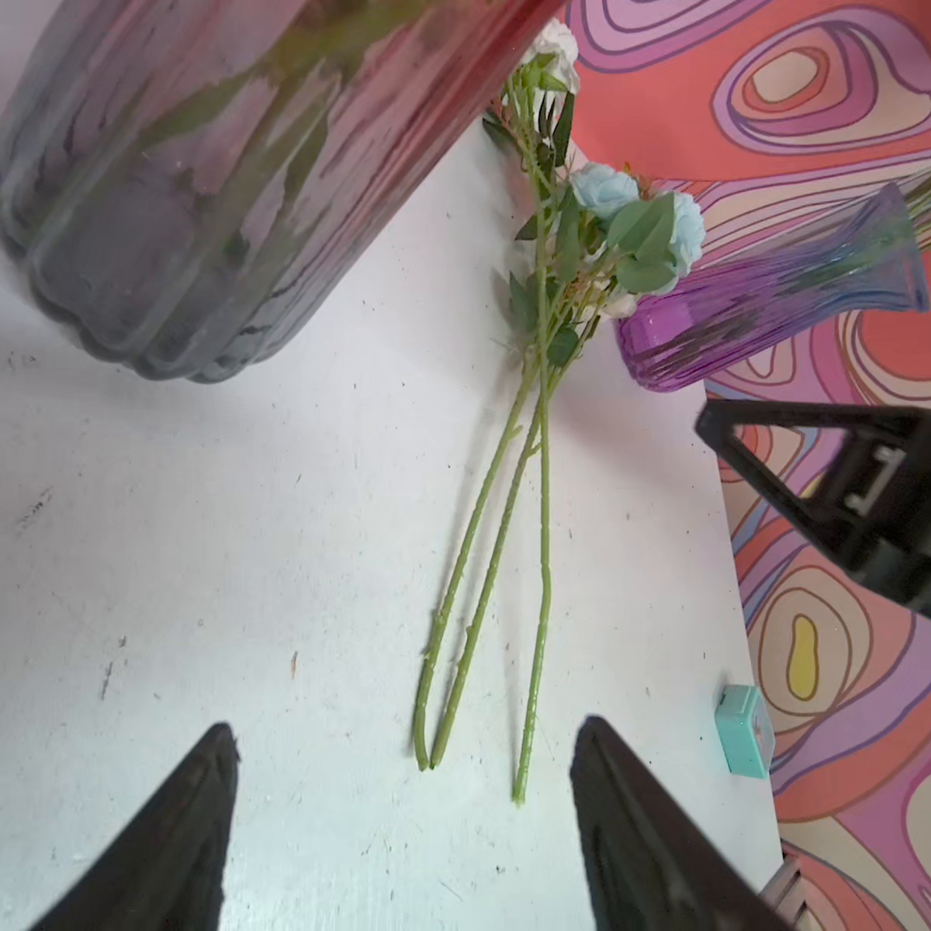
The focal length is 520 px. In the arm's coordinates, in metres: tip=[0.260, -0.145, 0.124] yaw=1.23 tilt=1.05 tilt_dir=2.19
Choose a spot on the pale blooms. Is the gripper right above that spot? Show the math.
Pale blooms: at (603, 188)
Spot straight below the gripper: (149, 709)
Error right in the picture ≈ 0.237 m
Error up in the picture ≈ 0.304 m
Picture right, in the arm's axes = (cos(yaw), sin(yaw)) = (cos(1.23), sin(1.23)) = (0.334, 0.942)
Picture up, in the arm's axes = (-sin(yaw), cos(yaw)) = (-0.942, 0.334)
Move = error right · picture right + error up · picture up = 0.237 · (0.334, 0.942) + 0.304 · (-0.942, 0.334) = (-0.207, 0.325) m
Goal = tip + move = (0.260, -0.145) + (-0.207, 0.325) = (0.053, 0.180) m
Distance to move = √((-0.207)² + 0.325²) = 0.385 m
Lined up (within 0.02 m)? 0.385 ≥ 0.02, so no
